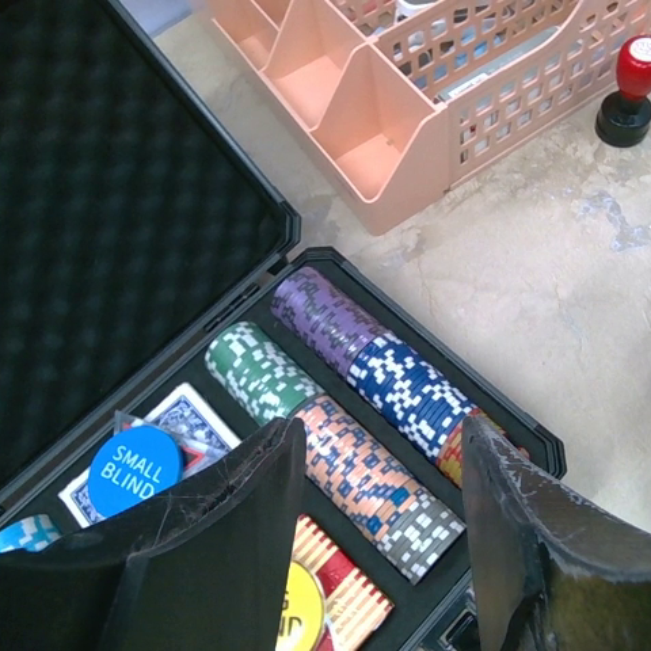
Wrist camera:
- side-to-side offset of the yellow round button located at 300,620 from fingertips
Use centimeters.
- Maybe 4 centimeters left.
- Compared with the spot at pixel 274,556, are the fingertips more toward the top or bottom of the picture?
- The fingertips are closer to the top edge than the spot at pixel 274,556.
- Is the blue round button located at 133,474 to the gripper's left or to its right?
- Going by the photo, left.
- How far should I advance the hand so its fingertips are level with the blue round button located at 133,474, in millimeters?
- Still 66 millimeters.
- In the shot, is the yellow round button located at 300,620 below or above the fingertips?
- In the shot, the yellow round button located at 300,620 is below the fingertips.
